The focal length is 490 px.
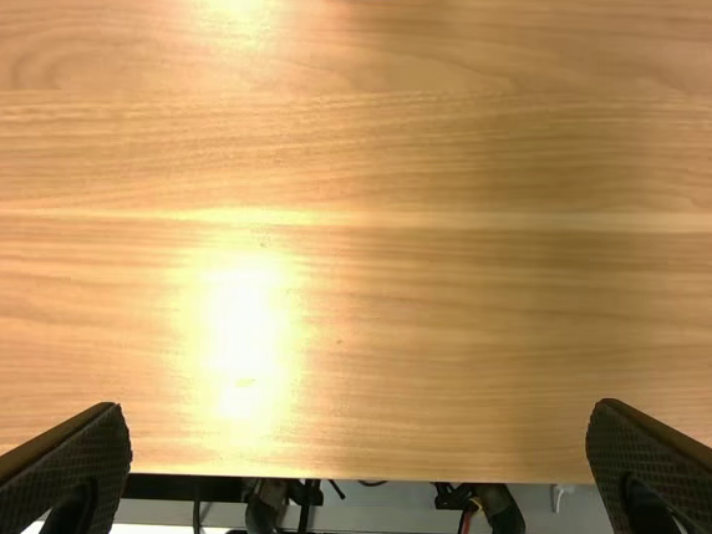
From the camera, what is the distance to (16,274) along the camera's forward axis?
32.2 centimetres

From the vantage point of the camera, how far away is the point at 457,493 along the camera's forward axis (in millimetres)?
356

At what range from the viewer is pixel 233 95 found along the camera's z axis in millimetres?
312

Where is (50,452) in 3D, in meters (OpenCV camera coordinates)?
(-0.042, 0.026, 0.067)

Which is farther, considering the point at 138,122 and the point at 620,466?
the point at 138,122

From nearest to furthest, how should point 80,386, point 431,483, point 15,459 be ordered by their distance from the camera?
1. point 15,459
2. point 80,386
3. point 431,483

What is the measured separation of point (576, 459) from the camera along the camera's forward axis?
0.332m

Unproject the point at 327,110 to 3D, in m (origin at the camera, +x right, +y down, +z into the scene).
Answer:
(-0.018, -0.101, 0.313)

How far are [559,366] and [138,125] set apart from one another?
1.052ft

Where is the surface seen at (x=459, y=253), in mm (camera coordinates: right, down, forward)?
(68, -9, 321)

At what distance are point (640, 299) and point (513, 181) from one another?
0.384 ft

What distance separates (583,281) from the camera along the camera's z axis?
322 mm

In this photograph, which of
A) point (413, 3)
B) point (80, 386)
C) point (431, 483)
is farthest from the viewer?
point (431, 483)

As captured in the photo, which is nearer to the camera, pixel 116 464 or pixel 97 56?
pixel 116 464

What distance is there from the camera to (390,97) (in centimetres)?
31.2

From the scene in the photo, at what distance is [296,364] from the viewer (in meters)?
0.327

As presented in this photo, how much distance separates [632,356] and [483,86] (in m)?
0.206

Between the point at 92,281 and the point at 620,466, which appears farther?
the point at 92,281

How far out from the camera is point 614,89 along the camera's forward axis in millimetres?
312

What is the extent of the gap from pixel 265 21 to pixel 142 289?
0.629 ft

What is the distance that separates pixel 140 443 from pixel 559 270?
0.307m

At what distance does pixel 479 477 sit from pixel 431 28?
30.0cm

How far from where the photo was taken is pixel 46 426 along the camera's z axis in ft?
1.085
